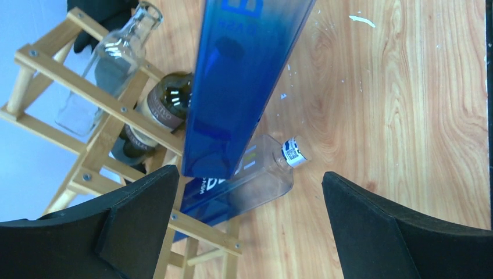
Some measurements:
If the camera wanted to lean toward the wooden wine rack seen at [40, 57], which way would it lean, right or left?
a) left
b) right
a)
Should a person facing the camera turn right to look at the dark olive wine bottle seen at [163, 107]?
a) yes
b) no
a)
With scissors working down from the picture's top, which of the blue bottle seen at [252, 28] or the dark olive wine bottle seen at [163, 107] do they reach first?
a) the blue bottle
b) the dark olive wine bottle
a)
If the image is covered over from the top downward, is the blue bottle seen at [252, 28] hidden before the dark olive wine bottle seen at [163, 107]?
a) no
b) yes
b)
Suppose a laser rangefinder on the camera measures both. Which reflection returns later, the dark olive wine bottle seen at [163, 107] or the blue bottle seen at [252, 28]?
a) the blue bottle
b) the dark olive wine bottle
b)
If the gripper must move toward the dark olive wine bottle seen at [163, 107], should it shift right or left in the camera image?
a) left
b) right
a)
